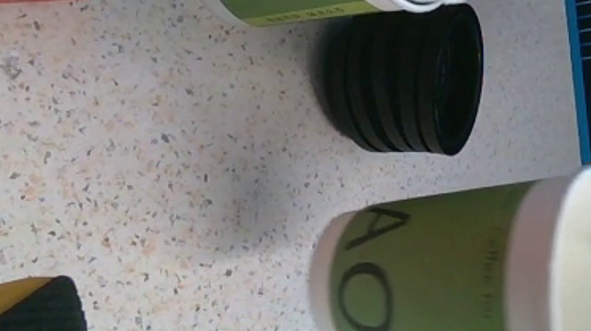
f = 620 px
How close are the fingertips to the black lids near (x=403, y=81), distance-wise? Answer in a sentence.
The black lids near (x=403, y=81) is 0.242 meters away.
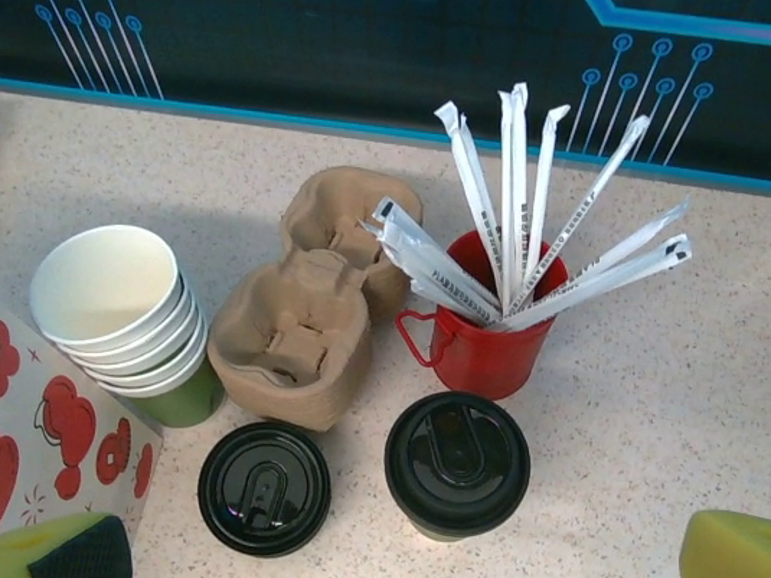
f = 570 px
How close are the fingertips to the loose black lid, distance-wise? Answer in a sentence.
The loose black lid is 0.331 meters away.
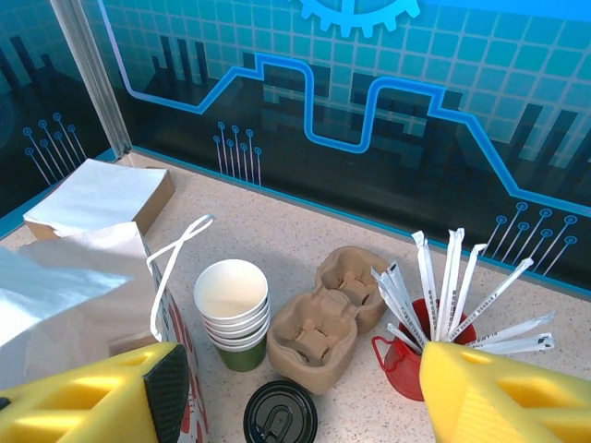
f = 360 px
How close are the fingertips to the black lid, distance-wise? Answer in a sentence.
The black lid is 0.407 meters away.
